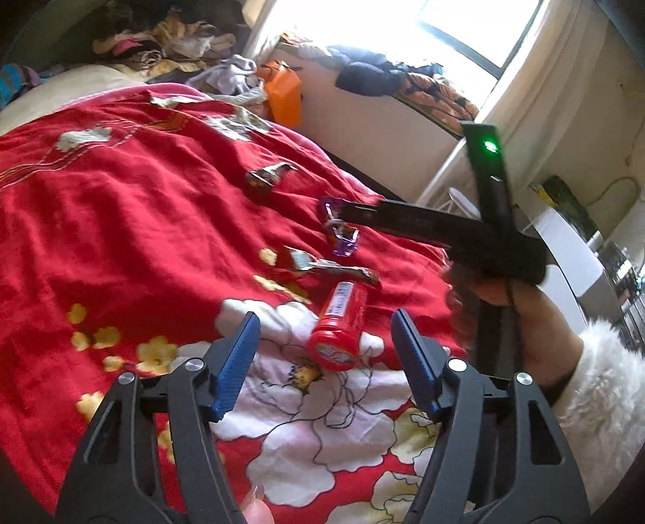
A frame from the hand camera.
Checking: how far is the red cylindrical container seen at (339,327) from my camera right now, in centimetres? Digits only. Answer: 14.7
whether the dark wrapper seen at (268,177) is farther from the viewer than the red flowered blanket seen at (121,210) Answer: yes
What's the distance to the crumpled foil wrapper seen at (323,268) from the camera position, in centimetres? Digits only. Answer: 21.4
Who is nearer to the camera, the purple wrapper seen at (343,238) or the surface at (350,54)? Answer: purple wrapper seen at (343,238)
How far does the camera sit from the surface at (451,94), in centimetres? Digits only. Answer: 107.6
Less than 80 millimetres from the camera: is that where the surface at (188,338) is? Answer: no
